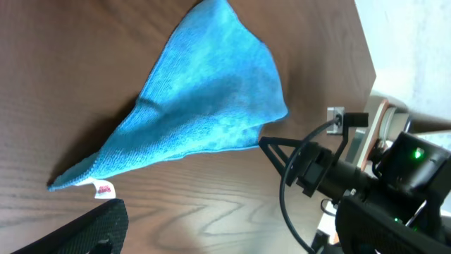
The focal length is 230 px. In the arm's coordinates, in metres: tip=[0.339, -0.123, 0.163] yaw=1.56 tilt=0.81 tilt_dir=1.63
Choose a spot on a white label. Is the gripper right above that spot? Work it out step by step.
White label: pixel (106, 192)
Going straight down, the gripper lands at: (85, 109)
Offset right in the picture ≈ -0.007 m, after correcting for the viewing angle (in raw pixels, the point is right of the landing spot)
Offset up in the picture ≈ -0.071 m
Picture right, in the arm's axes = (cos(yaw), sin(yaw)) = (cos(1.56), sin(1.56)) = (0.011, 1.000)
Picture up, in the arm's axes = (-sin(yaw), cos(yaw)) = (-1.000, 0.011)
Move = offset right × picture right + offset up × picture up = -0.007 × (0.011, 1.000) + (-0.071) × (-1.000, 0.011) = (0.071, -0.008) m
Target = tip + move = (0.339, -0.123) + (0.071, -0.008) = (0.410, -0.131) m
Distance to move = √(0.071² + (-0.008)²) = 0.071 m
Lined up (within 0.02 m)? 0.071 ≥ 0.02, so no
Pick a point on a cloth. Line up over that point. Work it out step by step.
Cloth: pixel (210, 98)
Going straight down, the gripper lands at: (85, 109)
Offset right in the picture ≈ 0.124 m
Offset up in the picture ≈ -0.008 m, after correcting for the viewing angle (in raw pixels, the point is above the landing spot)
Picture right, in the arm's axes = (cos(yaw), sin(yaw)) = (cos(1.56), sin(1.56)) = (0.011, 1.000)
Picture up, in the arm's axes = (-sin(yaw), cos(yaw)) = (-1.000, 0.011)
Move = offset right × picture right + offset up × picture up = 0.124 × (0.011, 1.000) + (-0.008) × (-1.000, 0.011) = (0.009, 0.124) m
Target = tip + move = (0.339, -0.123) + (0.009, 0.124) = (0.348, 0.001) m
Distance to move = √(0.009² + 0.124²) = 0.124 m
Lined up already (within 0.02 m)? 0.124 ≥ 0.02, so no
